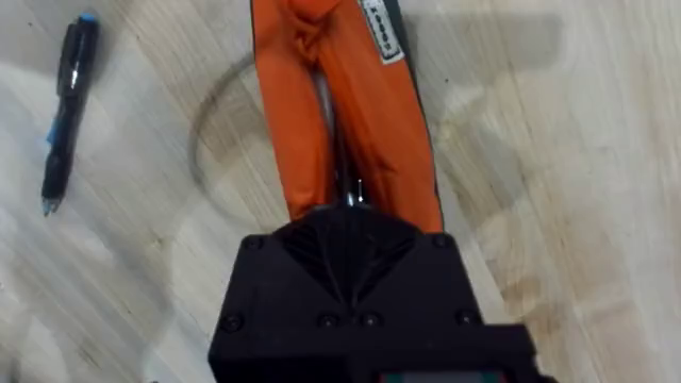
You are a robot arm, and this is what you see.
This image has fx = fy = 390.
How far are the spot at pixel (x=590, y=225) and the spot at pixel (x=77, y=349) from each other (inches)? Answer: around 16.8 inches
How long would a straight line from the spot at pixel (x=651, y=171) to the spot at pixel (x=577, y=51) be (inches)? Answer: around 4.1 inches
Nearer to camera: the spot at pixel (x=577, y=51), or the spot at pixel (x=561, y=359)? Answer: the spot at pixel (x=577, y=51)
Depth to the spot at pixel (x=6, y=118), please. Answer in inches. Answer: around 10.3 inches
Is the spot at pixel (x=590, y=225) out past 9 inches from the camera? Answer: yes
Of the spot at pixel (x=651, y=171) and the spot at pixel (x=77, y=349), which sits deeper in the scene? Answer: the spot at pixel (x=77, y=349)
